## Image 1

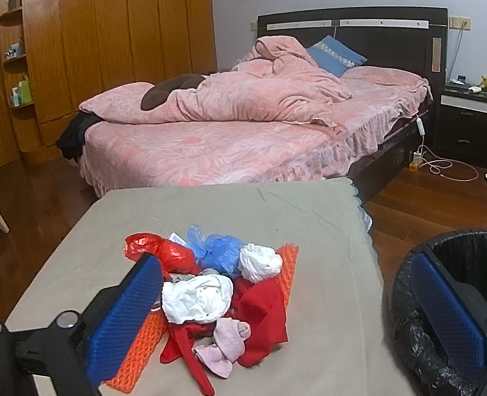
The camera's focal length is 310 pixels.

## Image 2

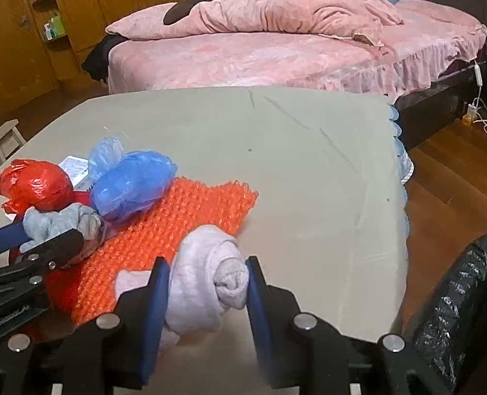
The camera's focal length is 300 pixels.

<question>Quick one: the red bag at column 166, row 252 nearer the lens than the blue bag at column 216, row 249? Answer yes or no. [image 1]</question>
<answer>Yes.</answer>
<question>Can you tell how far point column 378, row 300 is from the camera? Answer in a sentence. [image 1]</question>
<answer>The camera sees point column 378, row 300 at a depth of 13.9 in.</answer>
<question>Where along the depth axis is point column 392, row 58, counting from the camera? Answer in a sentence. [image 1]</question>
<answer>The camera is separated from point column 392, row 58 by 77.0 in.</answer>
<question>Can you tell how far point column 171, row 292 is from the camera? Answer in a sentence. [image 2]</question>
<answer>The estimated depth of point column 171, row 292 from the camera is 4.2 in.</answer>
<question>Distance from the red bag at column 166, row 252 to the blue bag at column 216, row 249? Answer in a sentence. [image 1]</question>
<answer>Measured in 3D, the distance from the blue bag at column 216, row 249 to the red bag at column 166, row 252 is 3.2 in.</answer>
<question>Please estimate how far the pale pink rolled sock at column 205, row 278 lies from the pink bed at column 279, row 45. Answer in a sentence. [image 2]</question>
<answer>The pale pink rolled sock at column 205, row 278 and the pink bed at column 279, row 45 are 33.6 in apart.</answer>
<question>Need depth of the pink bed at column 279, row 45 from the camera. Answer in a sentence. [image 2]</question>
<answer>The distance from the camera to the pink bed at column 279, row 45 is 31.5 in.</answer>
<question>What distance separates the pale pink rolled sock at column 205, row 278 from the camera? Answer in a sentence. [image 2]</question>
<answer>The pale pink rolled sock at column 205, row 278 sits 4.1 in from the camera.</answer>
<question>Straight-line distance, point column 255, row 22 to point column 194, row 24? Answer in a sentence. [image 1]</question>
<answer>Point column 194, row 24 lies at a distance from point column 255, row 22 of about 32.7 in.</answer>
